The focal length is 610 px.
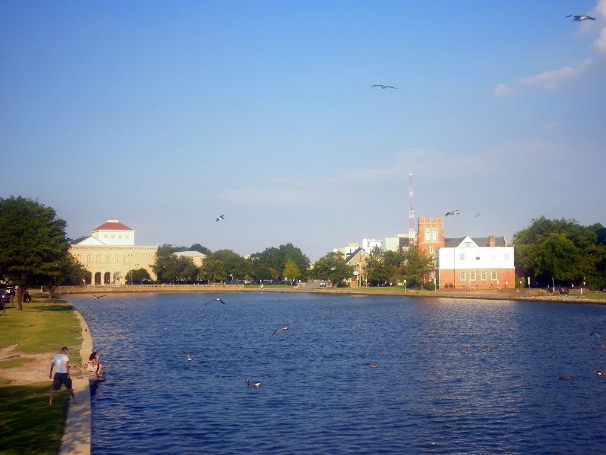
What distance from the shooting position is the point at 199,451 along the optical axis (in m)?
17.8

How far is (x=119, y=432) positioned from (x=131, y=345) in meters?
21.2

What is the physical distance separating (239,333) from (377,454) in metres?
32.2

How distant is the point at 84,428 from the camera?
57.8 feet

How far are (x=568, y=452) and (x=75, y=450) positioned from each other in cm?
1412

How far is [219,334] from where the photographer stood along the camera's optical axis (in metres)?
48.2

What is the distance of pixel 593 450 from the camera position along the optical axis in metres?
18.4

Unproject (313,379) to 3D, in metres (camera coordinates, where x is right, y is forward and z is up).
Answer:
(0.51, 28.30, -7.06)

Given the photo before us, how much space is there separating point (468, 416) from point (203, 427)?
9.50 meters

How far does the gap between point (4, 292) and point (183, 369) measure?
167 ft

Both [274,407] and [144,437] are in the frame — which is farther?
[274,407]

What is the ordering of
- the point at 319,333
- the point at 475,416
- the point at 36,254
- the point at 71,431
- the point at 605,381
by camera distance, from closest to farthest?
the point at 71,431
the point at 475,416
the point at 605,381
the point at 319,333
the point at 36,254

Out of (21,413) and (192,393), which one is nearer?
(21,413)

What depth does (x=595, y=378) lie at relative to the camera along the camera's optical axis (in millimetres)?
29406

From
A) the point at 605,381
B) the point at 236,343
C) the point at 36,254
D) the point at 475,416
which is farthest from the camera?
the point at 36,254

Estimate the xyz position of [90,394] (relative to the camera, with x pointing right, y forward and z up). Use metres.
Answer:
(-7.82, 22.38, -6.15)

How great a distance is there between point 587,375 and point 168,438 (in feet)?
70.7

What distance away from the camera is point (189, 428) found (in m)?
20.0

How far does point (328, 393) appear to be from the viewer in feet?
82.8

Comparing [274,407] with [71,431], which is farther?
[274,407]

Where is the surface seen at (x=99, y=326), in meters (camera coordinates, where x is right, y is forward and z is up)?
(-17.84, 53.41, -8.70)

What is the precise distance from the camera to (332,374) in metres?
29.7

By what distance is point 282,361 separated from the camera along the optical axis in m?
33.4
